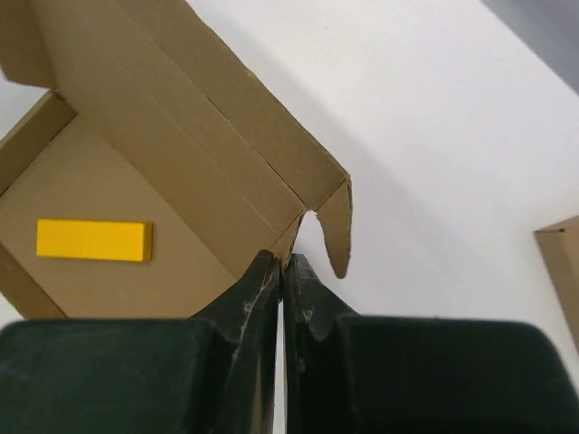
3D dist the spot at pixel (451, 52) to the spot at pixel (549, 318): 27 cm
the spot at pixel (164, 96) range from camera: 16 cm
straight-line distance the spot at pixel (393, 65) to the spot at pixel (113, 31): 25 cm
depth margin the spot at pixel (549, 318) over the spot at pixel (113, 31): 17 cm
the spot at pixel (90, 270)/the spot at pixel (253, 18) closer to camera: The spot at pixel (90, 270)
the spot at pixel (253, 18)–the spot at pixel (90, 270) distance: 26 cm
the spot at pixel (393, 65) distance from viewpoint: 33 cm
